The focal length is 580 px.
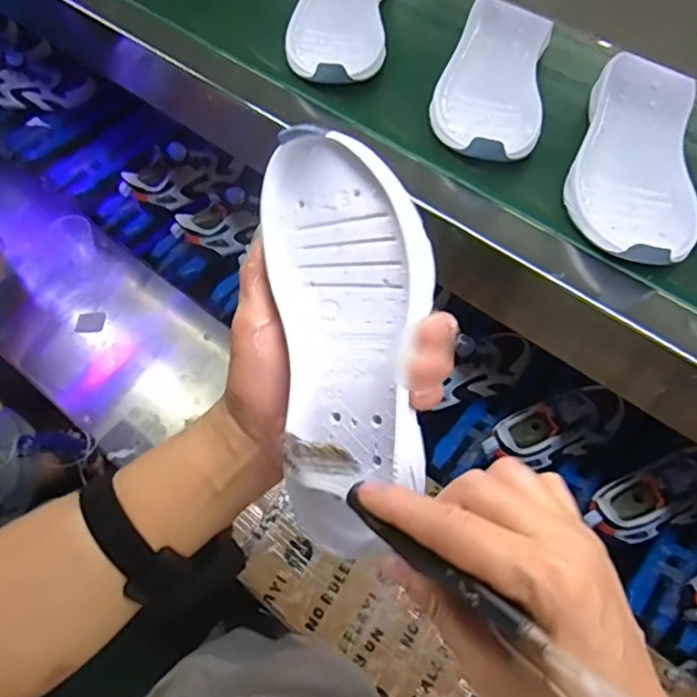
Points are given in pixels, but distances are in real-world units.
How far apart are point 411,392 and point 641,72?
339 millimetres

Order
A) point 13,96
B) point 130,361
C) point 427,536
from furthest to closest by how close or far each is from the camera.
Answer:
point 13,96 > point 130,361 > point 427,536

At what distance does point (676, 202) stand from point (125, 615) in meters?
0.446

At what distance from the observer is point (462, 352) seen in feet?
2.362

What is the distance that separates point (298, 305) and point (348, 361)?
4.2 cm

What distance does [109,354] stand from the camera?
80.3cm

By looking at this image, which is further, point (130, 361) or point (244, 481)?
point (130, 361)

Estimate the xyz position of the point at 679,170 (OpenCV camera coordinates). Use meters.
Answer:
(0.237, -0.128, 0.415)

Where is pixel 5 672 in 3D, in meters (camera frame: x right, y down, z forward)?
(-0.178, 0.168, 0.301)

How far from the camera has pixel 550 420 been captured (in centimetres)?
67.1

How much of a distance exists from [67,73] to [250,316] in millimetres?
949

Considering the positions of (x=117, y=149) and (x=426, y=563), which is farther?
(x=117, y=149)

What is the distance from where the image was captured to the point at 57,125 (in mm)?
994

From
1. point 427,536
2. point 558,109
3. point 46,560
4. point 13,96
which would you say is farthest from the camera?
point 13,96

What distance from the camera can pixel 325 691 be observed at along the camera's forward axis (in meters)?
0.412

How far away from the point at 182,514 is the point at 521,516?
193 mm

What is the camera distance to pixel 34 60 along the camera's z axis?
100.3 centimetres

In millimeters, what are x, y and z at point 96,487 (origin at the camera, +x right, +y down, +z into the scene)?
(-150, 83, 345)

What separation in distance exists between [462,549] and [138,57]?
0.927m

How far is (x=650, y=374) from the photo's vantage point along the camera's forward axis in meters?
0.715

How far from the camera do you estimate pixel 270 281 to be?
317 mm

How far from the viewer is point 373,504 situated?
264 mm

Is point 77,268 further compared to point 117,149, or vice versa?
point 117,149
